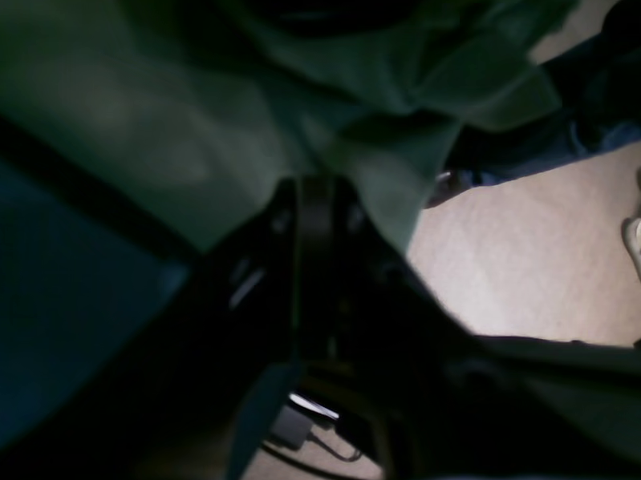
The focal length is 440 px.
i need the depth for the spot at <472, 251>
1.19 metres.
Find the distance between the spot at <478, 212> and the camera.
1.21 metres.
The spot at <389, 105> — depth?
0.17 metres.
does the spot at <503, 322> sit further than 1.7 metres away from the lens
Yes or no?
No.
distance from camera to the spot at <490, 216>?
1.23 metres.
